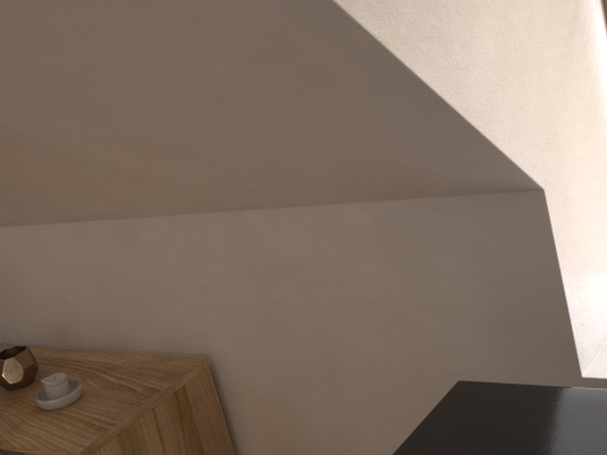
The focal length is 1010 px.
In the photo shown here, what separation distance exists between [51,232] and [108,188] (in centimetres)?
57

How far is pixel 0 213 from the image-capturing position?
3.24m

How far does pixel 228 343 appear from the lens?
9.88 ft

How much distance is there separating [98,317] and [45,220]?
364 mm

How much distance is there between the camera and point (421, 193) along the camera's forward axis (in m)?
2.45

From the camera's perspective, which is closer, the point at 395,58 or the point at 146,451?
the point at 395,58

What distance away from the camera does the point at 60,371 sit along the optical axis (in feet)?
10.5

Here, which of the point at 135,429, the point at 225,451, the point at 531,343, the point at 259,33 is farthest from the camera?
the point at 225,451

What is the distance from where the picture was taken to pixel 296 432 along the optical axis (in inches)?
118

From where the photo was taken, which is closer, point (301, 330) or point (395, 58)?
point (395, 58)

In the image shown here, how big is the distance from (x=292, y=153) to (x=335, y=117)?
26 centimetres

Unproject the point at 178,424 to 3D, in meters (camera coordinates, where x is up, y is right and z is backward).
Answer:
(-0.57, -0.36, -2.92)

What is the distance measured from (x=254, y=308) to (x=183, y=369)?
0.30 m

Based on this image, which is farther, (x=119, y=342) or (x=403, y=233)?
(x=119, y=342)

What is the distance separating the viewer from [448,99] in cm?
195

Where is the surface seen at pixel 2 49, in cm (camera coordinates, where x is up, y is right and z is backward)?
(36, -61, -200)

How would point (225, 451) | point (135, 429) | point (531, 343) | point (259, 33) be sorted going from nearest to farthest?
1. point (259, 33)
2. point (531, 343)
3. point (135, 429)
4. point (225, 451)

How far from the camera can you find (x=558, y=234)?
2.36 metres

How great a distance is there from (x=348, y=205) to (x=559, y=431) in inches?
42.6

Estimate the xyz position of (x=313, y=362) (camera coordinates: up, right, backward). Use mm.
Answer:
(-378, 26, -2858)

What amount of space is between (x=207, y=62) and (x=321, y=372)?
1.20m

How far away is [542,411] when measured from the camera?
5.57 feet

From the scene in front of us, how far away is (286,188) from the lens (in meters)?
2.57
